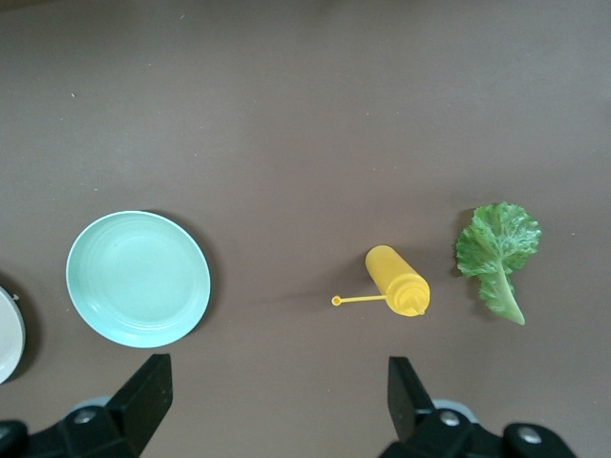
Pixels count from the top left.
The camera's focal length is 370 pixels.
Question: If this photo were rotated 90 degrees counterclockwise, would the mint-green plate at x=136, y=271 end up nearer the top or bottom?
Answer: Bottom

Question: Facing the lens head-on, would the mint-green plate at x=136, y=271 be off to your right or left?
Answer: Right

